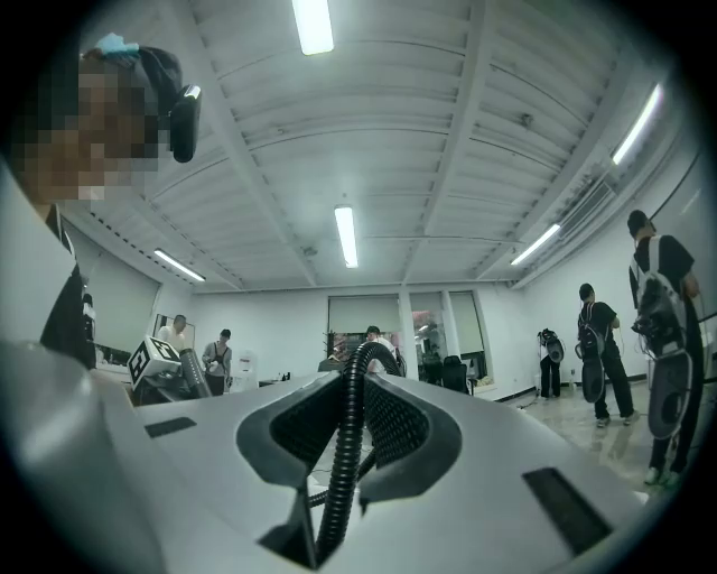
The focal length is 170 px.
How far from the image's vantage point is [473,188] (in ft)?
5.080

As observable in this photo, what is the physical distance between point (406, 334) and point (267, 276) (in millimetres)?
3101

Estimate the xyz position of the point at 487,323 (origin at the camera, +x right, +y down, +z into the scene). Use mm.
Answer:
(2875, 737, 3135)

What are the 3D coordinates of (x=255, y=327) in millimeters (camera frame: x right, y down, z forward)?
(-2179, 824, 3305)

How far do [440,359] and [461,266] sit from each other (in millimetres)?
1951

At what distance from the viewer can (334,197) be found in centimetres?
174.4

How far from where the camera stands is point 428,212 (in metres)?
1.845

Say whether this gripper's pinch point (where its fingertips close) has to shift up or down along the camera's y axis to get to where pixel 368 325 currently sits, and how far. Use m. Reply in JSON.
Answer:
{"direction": "down", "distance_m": 0.678}

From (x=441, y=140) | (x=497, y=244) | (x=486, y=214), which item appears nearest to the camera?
(x=441, y=140)

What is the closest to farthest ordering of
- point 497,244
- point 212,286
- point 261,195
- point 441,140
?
point 441,140, point 261,195, point 497,244, point 212,286

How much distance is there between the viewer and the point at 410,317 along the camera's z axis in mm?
3299

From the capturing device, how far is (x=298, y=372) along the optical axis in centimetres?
297.1

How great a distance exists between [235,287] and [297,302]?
57.99 inches

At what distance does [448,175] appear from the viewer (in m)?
1.281

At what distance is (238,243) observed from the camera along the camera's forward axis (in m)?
2.315

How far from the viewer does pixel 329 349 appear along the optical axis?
3186 millimetres

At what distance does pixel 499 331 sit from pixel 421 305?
1.896 metres

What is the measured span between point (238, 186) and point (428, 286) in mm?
3725

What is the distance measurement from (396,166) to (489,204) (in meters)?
1.364

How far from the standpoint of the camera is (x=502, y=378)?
263.1 centimetres

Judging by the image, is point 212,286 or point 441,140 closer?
point 441,140

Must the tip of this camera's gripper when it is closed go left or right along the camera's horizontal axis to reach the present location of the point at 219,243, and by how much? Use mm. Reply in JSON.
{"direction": "left", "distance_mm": 2235}

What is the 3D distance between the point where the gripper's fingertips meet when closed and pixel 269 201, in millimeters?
2041

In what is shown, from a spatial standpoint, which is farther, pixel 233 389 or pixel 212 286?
pixel 212 286

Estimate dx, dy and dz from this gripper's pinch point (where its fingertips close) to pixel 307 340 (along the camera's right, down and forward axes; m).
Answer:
(-0.977, 0.956, 3.134)

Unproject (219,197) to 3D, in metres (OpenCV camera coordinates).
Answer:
(-1.619, -1.082, 1.516)

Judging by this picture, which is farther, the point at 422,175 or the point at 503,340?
the point at 503,340
